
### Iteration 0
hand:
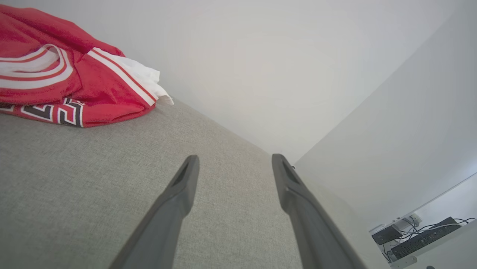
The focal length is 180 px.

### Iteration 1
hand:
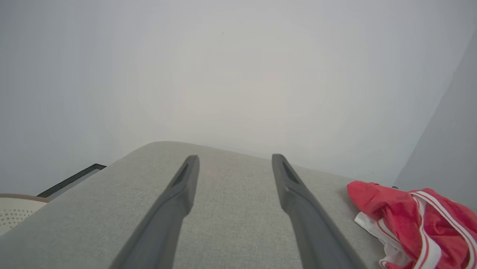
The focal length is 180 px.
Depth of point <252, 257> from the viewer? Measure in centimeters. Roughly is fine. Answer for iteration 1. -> Measured from the camera, point <252, 257> is 22 cm away.
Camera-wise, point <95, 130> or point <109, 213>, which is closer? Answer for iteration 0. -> Looking at point <95, 130> and point <109, 213>, the camera sits closer to point <109, 213>.
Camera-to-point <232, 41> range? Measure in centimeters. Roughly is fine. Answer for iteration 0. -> From the lens, point <232, 41> is about 47 cm away.
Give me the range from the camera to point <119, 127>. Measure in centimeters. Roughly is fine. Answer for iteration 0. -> Measured from the camera, point <119, 127> is 23 cm away.
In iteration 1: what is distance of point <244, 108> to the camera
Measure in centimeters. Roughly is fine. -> In camera coordinates, point <244, 108> has a depth of 61 cm.
